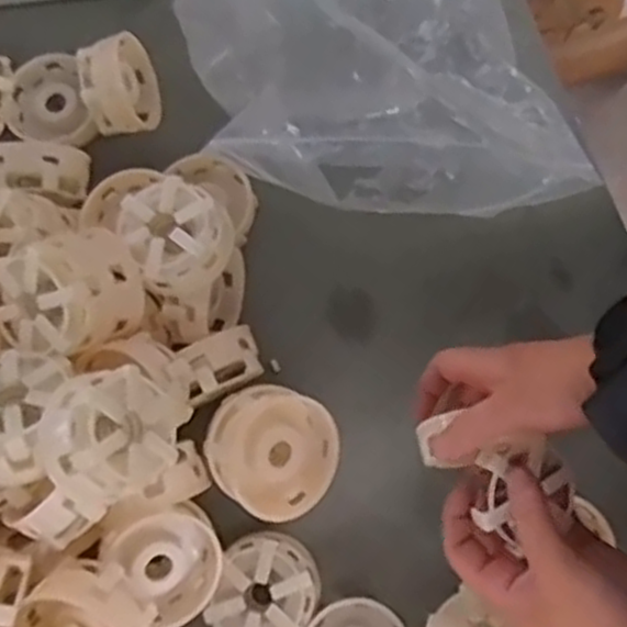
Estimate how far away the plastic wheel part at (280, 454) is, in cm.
48.3
